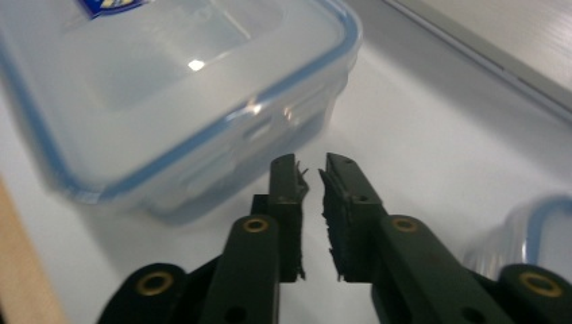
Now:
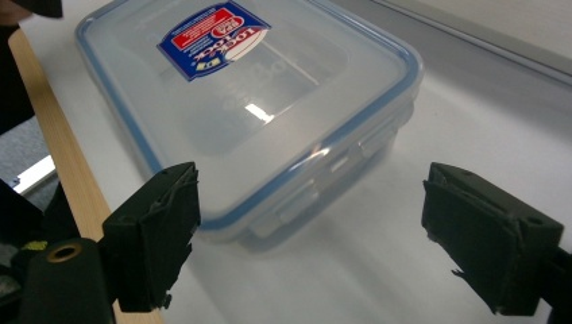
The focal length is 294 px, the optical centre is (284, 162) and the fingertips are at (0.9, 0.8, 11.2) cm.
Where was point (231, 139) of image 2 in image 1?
[138, 93]
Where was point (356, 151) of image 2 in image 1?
[281, 120]
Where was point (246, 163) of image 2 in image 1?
[152, 122]
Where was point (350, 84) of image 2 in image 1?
[284, 44]
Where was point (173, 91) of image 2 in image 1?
[70, 29]
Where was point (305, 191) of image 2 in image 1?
[219, 159]
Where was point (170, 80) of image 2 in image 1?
[67, 16]
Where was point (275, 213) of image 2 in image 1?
[182, 183]
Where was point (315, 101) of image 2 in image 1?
[242, 58]
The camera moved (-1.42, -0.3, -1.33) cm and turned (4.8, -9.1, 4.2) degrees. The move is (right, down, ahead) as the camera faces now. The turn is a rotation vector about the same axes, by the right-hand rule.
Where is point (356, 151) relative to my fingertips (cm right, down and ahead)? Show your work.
In image 1: (281, 120)
Lens distortion: small
With the camera's turn undone = (281, 120) rotated by (-4.8, 9.1, -4.2) degrees = (326, 143)
Parallax in x = 326 - 356 = -30 px
Pixels from centre = 326 - 284 = 42 px
Depth = (focal length * move right - pixels from centre * move ahead) / parallax = (294 * (-1.42) - 42 * (-1.33)) / (-30) = (-417.48 - (-55.86)) / (-30) = -361.62 / (-30) = 12.1 cm
Right of the camera = (x - centre x) * depth / focal length = (356 - 284) * 12.1 / 294 = 3.0 cm
Down from the camera = (y - centre y) * depth / focal length = (151 - 162) * 12.1 / 294 = -0.5 cm
Offset = (right, down, depth) - fingertips = (3.0, -0.5, 12.1) - (0.9, 0.8, 11.2) = (2.1, -1.3, 0.9) cm
Between the fingers? maybe
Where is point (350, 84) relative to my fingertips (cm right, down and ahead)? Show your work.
In image 1: (284, 44)
Lens distortion: small
With the camera's turn undone = (284, 44) rotated by (-4.8, 9.1, -4.2) degrees = (323, 69)
Parallax in x = 323 - 350 = -27 px
Pixels from centre = 323 - 284 = 39 px
Depth = (focal length * move right - pixels from centre * move ahead) / parallax = (294 * (-1.42) - 39 * (-1.33)) / (-27) = (-417.48 - (-51.87)) / (-27) = -365.61 / (-27) = 13.5 cm
Right of the camera = (x - centre x) * depth / focal length = (350 - 284) * 13.5 / 294 = 3.0 cm
Down from the camera = (y - centre y) * depth / focal length = (84 - 162) * 13.5 / 294 = -3.6 cm
Offset = (right, down, depth) - fingertips = (3.0, -3.6, 13.5) - (0.9, 0.8, 11.2) = (2.1, -4.4, 2.3) cm
Between the fingers? no
